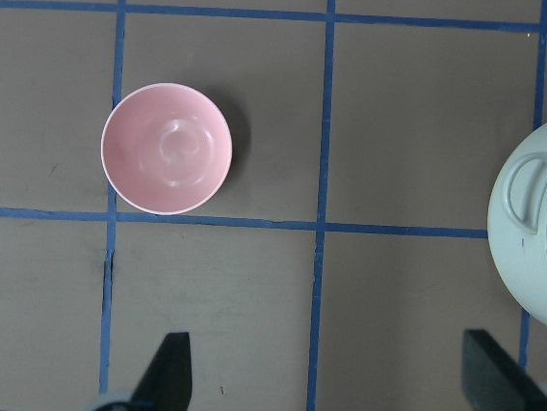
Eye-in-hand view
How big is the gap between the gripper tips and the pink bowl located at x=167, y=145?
390 mm
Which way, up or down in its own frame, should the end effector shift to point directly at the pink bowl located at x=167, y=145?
up
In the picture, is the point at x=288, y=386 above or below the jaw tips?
below
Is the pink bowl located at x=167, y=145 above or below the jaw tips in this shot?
above
